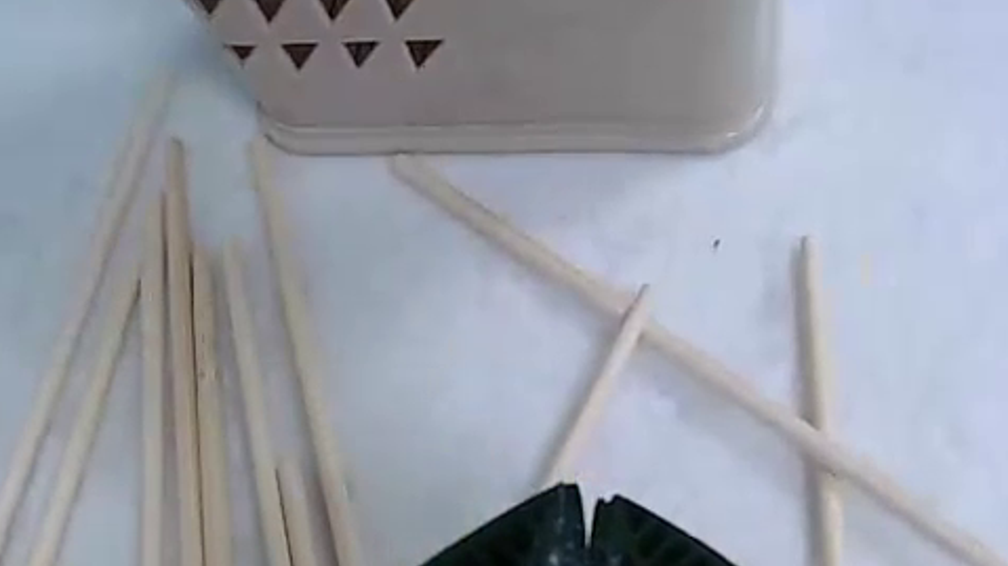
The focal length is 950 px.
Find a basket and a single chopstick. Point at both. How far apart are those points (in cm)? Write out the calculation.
Basket: at (478, 24), depth ≈ 22.7 cm
Single chopstick: at (605, 371), depth ≈ 23.2 cm
Gap across the image ≈ 8.8 cm
Depth gap = 23.2 − 22.7 = 0.5 cm
Total distance = √(gap across the image² + depth gap²) = √(8.8² + 0.5²) = 8.8 cm
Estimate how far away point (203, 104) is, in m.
0.298
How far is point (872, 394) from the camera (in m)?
0.220
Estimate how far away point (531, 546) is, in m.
0.123
